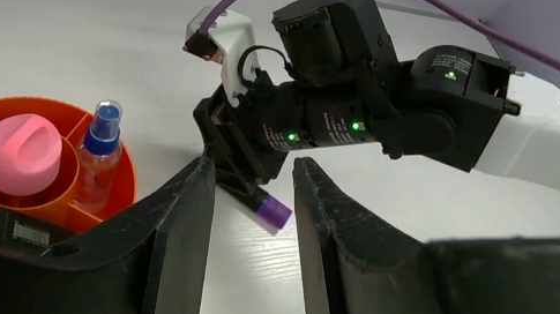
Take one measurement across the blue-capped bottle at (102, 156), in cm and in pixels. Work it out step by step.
Physical span ≈ 2.9 cm
Edges: (78, 150), (118, 161)
Span in the image = √((118 - 78)² + (161 - 150)²) = 41 px
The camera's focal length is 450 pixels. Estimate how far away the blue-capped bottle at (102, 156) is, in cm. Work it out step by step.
Depth = focal length · physical span / span in the image = 450 · 2.9 / 41 = 31.8 cm
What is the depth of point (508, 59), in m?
0.962
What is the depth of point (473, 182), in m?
0.650
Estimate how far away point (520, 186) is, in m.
0.690
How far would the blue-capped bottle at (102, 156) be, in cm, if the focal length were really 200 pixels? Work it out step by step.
Depth = focal length · physical span / span in the image = 200 · 2.9 / 41 = 14.1 cm
